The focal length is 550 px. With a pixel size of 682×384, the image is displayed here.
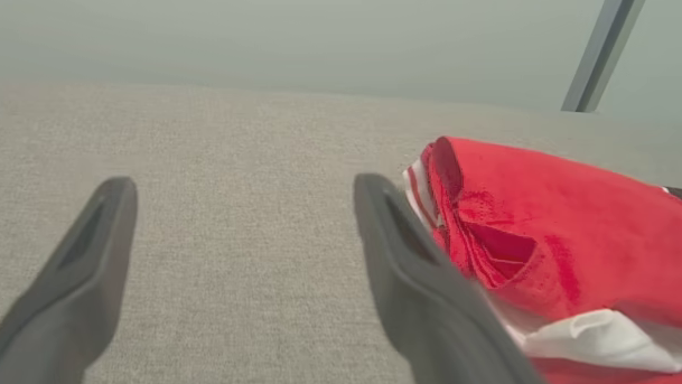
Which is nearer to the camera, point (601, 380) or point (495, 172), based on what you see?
point (601, 380)

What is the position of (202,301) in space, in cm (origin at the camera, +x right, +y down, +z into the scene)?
(-6.5, 5.2, 25.7)

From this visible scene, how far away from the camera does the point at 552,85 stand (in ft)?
2.977

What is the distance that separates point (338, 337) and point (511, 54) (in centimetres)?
70.8

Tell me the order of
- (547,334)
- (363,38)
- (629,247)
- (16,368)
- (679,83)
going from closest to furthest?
(16,368) → (547,334) → (629,247) → (363,38) → (679,83)

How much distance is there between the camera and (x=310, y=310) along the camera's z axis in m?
0.268

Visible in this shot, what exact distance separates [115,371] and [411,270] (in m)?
0.180

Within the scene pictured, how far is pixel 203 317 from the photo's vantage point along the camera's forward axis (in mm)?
251

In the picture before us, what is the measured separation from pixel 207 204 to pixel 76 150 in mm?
104

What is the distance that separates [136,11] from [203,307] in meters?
0.571

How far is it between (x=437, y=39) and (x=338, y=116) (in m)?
0.421

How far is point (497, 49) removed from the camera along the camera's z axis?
85.0cm

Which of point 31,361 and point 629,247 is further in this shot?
point 629,247

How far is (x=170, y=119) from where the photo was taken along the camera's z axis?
40.6 cm

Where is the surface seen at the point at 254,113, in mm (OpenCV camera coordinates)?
(-70, -63, 440)

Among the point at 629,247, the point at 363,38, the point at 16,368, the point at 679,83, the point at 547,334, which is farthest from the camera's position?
the point at 679,83

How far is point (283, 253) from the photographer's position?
295mm

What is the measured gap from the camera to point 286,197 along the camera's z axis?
33.8 centimetres

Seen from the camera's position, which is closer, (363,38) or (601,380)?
(601,380)

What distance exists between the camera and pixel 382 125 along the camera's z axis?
0.453 m

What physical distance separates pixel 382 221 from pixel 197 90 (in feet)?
1.327

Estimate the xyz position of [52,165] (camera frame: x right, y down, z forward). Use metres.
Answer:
(-0.181, -0.016, 0.323)

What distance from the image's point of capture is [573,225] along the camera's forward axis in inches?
11.74
